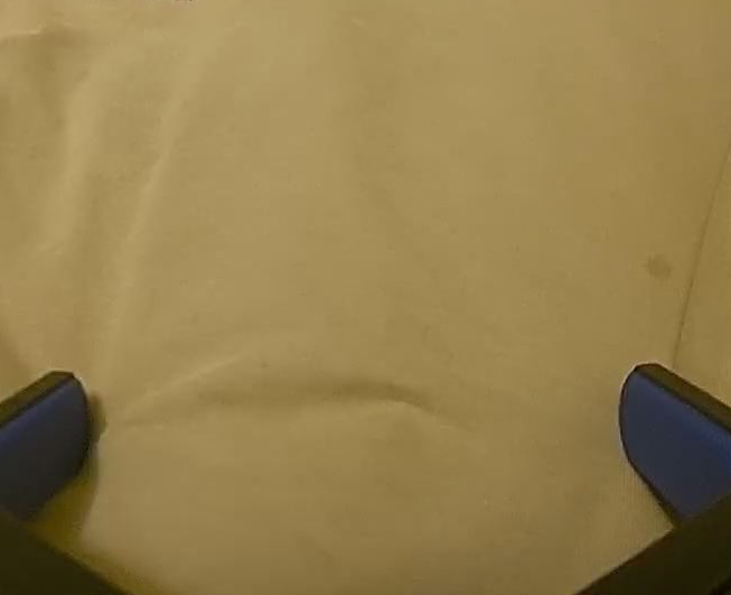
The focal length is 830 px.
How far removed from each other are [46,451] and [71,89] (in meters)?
0.126

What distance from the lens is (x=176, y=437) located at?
133 millimetres

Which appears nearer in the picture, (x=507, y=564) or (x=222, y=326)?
(x=507, y=564)

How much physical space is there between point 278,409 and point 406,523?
30 millimetres

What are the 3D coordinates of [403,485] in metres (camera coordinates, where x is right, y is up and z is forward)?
(0.006, -0.029, 0.126)

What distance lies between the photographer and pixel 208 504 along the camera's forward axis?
124 mm

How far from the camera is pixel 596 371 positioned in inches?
5.50

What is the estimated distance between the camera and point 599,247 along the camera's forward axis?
0.157 m

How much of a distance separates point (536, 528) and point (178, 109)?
0.135 meters

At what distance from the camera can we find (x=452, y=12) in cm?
22.0

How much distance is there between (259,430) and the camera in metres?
0.133

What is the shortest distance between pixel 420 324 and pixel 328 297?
0.018m

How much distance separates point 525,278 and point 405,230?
0.026 m

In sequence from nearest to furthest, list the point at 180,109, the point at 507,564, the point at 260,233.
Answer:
1. the point at 507,564
2. the point at 260,233
3. the point at 180,109

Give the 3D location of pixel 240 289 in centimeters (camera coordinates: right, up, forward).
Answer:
(-2.4, 0.1, 15.6)

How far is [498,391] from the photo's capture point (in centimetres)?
13.7

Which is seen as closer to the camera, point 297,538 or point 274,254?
point 297,538

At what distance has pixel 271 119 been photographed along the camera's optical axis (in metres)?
0.194

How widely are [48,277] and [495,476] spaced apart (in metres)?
0.096

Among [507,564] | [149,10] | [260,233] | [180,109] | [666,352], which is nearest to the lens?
[507,564]

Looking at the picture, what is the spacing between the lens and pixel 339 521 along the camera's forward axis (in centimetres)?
12.2

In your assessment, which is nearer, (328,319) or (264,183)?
(328,319)

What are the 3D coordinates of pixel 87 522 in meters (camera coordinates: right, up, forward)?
(-0.043, -0.036, 0.122)
